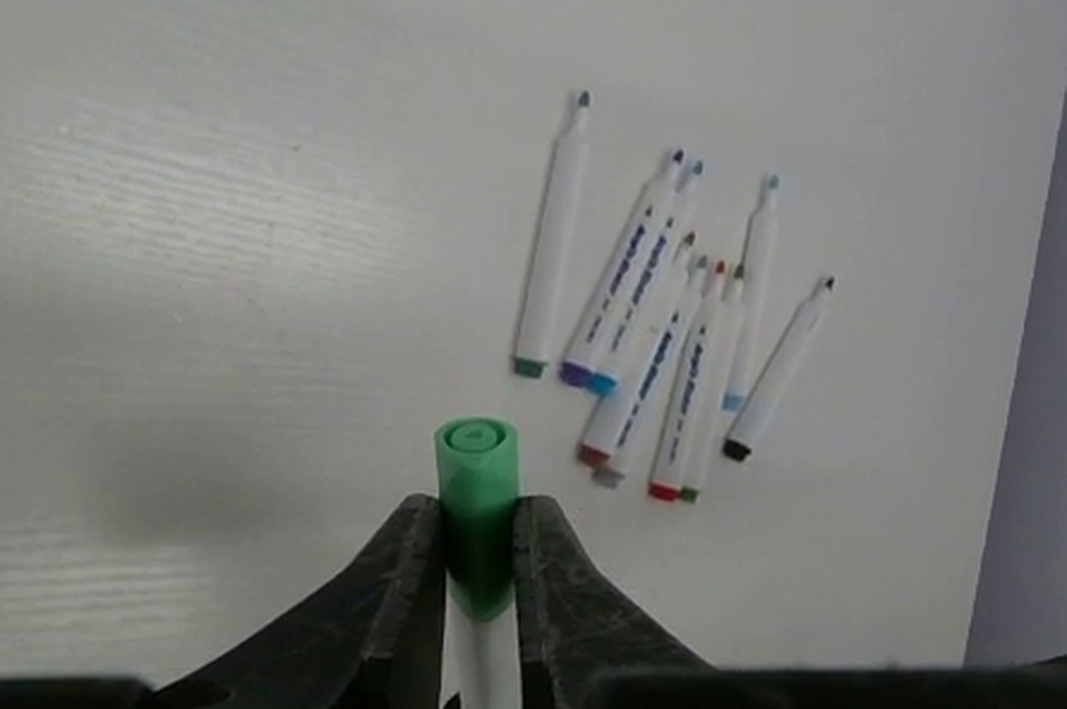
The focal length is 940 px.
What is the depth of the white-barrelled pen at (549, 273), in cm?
36.3
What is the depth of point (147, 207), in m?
0.269
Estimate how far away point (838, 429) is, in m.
0.512
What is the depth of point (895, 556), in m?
0.573
